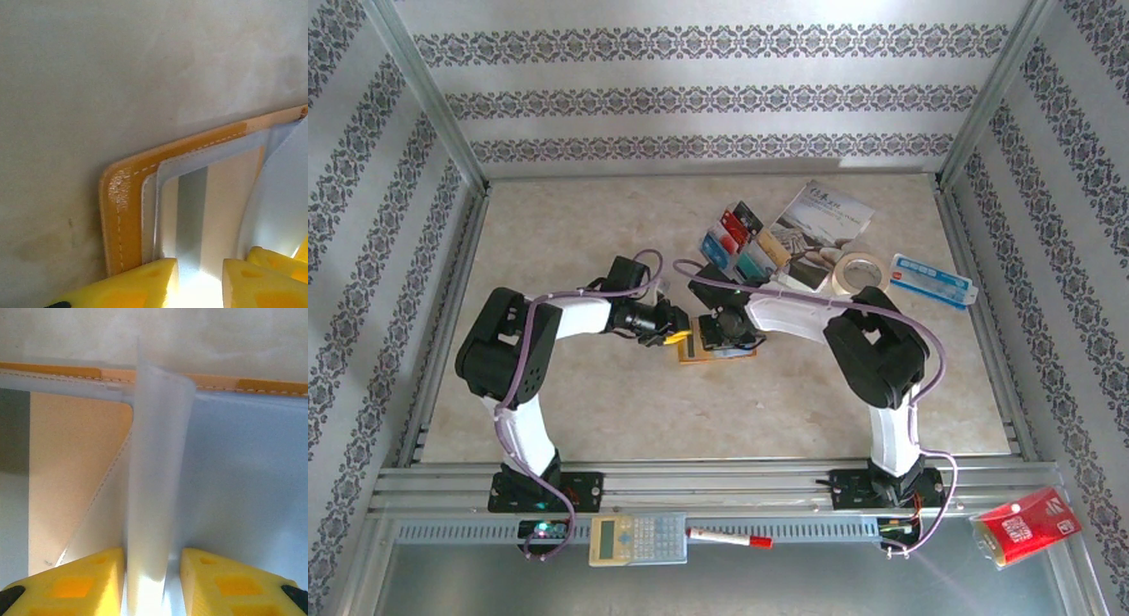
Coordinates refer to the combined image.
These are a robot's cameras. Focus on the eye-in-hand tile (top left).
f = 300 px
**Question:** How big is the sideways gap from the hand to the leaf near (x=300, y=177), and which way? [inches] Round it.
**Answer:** right 2 in

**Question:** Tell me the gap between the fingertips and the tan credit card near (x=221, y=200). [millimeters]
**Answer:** roughly 25 mm

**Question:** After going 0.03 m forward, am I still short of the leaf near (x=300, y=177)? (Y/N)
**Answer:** Y

